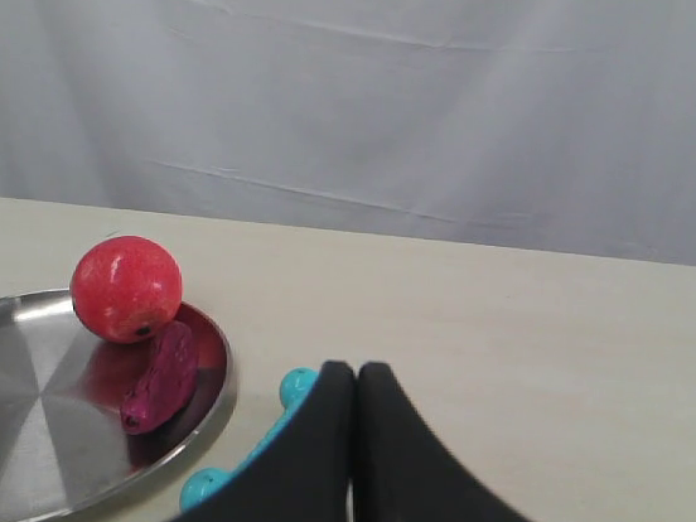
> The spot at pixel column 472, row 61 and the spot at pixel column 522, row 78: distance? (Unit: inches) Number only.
3.1
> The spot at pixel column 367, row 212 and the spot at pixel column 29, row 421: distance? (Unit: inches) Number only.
28.5
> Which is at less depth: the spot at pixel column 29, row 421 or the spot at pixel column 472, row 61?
spot at pixel column 29, row 421
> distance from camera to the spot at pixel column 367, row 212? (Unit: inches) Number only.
42.0
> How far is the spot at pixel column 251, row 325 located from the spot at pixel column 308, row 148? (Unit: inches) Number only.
21.8
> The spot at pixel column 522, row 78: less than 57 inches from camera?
yes
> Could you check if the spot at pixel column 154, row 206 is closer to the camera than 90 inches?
yes
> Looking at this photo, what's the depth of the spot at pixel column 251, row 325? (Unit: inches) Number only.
20.8
